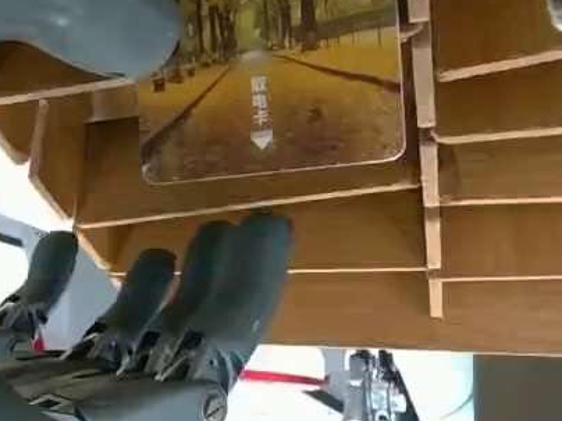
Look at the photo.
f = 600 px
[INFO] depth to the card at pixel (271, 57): 12.8 centimeters
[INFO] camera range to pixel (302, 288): 20.7 centimeters
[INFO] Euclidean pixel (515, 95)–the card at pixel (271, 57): 5.1 centimeters
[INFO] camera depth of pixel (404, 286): 19.9 centimeters
